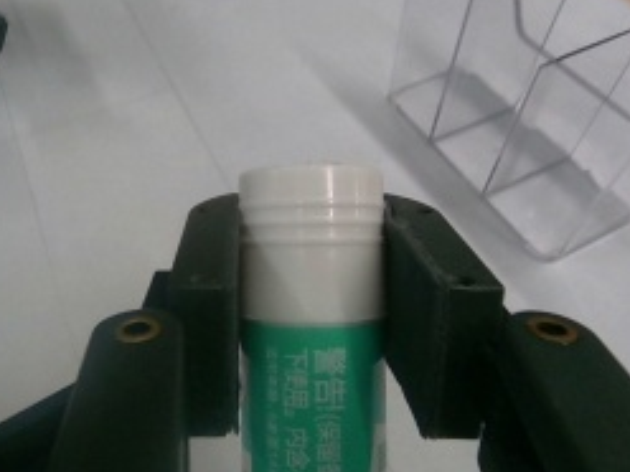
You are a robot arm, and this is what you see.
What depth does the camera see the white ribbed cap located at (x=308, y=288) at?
about 3.1 inches

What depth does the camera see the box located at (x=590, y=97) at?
about 7.6 inches

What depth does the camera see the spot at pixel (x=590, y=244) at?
about 10.3 inches

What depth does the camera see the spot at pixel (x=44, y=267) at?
about 9.5 inches

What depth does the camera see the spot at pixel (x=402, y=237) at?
about 3.2 inches

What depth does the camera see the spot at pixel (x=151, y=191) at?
about 10.6 inches

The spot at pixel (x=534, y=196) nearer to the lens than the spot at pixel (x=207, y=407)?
nope

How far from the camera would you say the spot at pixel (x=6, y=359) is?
about 8.5 inches

